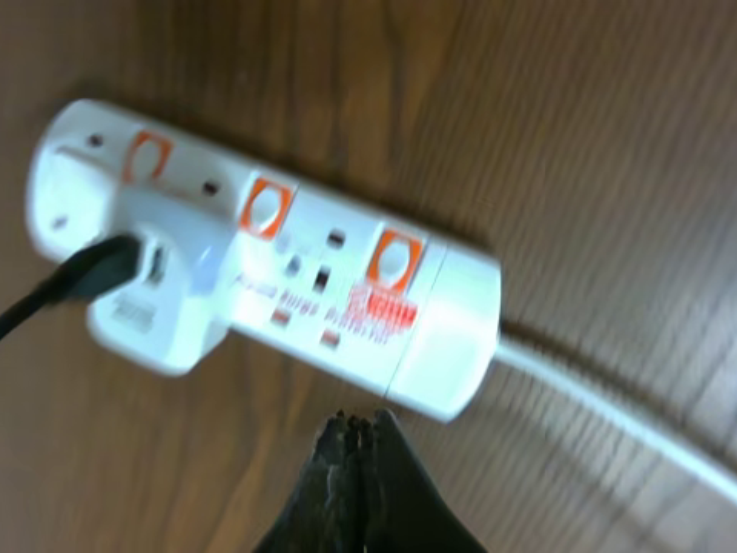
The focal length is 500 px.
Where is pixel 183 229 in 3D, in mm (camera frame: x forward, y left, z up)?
(167, 63, 16)

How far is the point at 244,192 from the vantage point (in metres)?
0.19

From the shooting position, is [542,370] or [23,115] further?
[23,115]

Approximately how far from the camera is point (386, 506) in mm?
63

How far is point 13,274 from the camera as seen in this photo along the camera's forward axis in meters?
0.26

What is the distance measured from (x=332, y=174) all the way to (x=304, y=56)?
0.05 meters

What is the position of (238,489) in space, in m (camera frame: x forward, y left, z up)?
(0.266, 0.070, -0.115)

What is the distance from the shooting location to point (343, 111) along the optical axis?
0.652 feet

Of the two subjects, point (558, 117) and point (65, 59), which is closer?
point (558, 117)

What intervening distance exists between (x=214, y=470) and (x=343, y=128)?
0.631 ft

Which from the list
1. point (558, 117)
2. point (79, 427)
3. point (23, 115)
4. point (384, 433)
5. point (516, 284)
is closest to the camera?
point (384, 433)

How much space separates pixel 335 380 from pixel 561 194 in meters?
0.13

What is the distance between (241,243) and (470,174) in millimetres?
93

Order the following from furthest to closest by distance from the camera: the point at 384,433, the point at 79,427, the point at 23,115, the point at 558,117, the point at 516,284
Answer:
the point at 79,427 > the point at 23,115 > the point at 516,284 > the point at 558,117 > the point at 384,433

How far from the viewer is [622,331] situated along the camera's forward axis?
201 millimetres

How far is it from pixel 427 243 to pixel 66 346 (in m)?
0.21

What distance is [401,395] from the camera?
0.20m

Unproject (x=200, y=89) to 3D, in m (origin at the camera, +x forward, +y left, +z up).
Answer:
(0.208, 0.072, 0.080)

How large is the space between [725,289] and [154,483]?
29.2cm

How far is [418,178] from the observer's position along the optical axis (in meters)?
0.20

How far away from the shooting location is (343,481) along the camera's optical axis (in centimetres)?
6.9

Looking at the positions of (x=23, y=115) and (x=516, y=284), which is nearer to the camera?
(x=516, y=284)

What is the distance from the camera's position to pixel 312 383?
0.24 metres
